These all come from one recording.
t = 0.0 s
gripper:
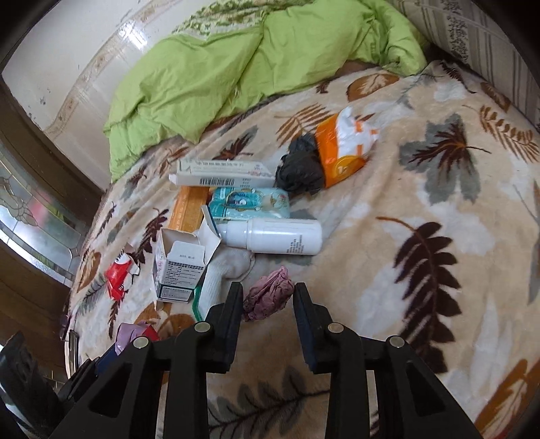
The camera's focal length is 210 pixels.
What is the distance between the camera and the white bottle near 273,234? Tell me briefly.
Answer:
6.4 inches.
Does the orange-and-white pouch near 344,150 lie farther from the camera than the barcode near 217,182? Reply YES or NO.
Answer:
NO
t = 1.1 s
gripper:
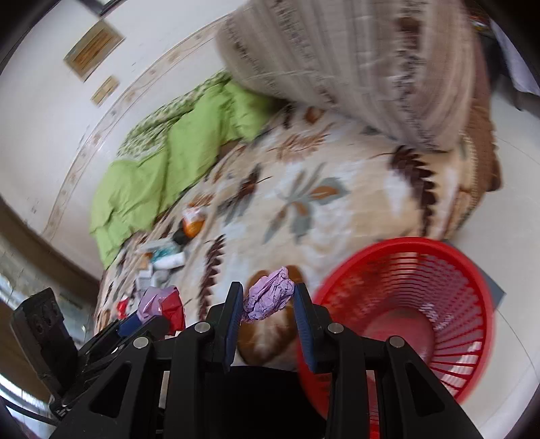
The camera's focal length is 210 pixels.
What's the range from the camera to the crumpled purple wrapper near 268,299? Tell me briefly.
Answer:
It's roughly 4.9 inches from the lens.
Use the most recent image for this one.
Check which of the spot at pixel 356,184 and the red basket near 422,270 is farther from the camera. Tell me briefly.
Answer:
The spot at pixel 356,184 is farther.
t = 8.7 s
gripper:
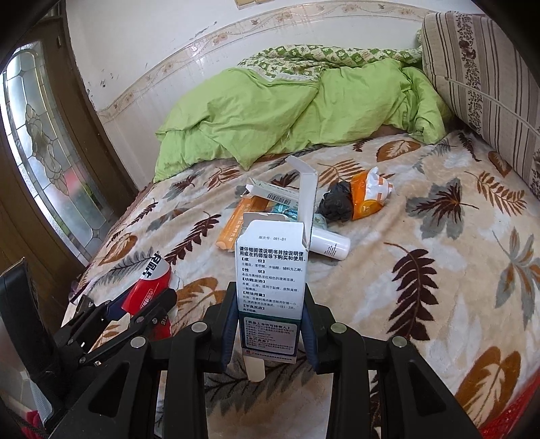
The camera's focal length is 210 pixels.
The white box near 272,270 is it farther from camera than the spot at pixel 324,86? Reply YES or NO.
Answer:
NO
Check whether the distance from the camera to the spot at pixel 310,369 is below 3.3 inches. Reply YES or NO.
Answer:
NO
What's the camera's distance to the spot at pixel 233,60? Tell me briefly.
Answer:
Around 26.5 inches.
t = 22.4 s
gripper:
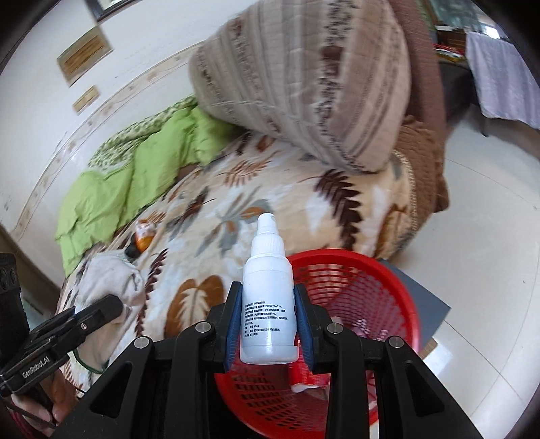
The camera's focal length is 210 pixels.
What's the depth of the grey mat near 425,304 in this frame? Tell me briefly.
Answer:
The grey mat near 425,304 sits about 10.5 inches away.
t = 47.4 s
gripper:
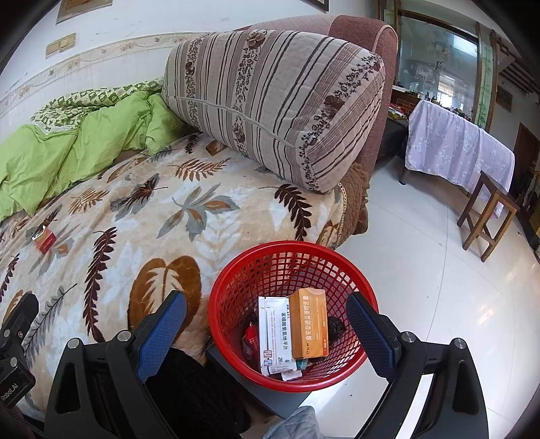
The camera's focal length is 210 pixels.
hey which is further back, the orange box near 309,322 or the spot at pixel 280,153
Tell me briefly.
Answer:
That's the spot at pixel 280,153.
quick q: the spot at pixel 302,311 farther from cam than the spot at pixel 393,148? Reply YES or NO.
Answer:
NO
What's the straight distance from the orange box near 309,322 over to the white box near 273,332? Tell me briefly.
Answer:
Roughly 2.1 inches.
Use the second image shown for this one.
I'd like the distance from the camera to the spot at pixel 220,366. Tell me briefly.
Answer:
The spot at pixel 220,366 sits about 2.6 inches away.
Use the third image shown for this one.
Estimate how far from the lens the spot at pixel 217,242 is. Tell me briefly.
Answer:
Its depth is about 12.8 inches.
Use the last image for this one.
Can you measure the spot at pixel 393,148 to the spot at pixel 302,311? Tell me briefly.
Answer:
Roughly 78.2 inches in a straight line.
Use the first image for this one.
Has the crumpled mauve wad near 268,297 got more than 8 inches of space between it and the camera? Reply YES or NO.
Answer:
NO
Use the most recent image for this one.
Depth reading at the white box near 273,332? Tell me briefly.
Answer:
It's about 10.9 inches away.
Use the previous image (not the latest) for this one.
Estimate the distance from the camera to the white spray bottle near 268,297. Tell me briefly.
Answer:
Roughly 4.0 inches from the viewpoint.
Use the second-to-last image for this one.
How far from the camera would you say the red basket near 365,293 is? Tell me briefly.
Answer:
Roughly 8.9 inches.
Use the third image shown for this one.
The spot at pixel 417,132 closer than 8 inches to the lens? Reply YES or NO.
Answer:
NO
